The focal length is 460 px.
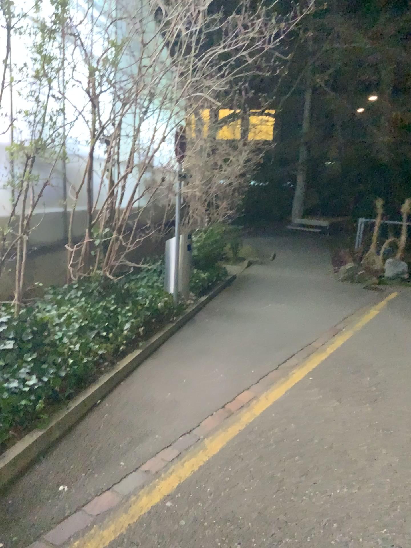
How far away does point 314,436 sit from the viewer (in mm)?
3102

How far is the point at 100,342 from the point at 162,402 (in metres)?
0.84

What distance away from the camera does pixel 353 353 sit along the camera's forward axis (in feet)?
15.7

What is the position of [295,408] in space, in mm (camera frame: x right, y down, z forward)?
(699, 1085, 3510)

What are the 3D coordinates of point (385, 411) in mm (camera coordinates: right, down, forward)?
(1401, 1110, 3535)

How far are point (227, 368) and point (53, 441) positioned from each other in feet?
6.02

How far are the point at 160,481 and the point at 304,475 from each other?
834mm

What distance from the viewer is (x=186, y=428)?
313 cm

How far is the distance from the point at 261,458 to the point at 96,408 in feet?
4.07

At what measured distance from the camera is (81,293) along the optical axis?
15.1 ft

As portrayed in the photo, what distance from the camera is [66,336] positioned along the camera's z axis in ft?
11.9

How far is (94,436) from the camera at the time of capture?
2936 millimetres

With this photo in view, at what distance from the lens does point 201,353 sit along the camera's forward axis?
15.0ft

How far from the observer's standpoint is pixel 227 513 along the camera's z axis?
2297 mm

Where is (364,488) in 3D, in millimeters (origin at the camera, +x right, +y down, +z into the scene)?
(895, 1237, 2561)

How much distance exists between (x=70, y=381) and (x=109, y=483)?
39.9 inches

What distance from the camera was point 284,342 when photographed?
4.99 metres

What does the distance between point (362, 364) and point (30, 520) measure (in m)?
3.34
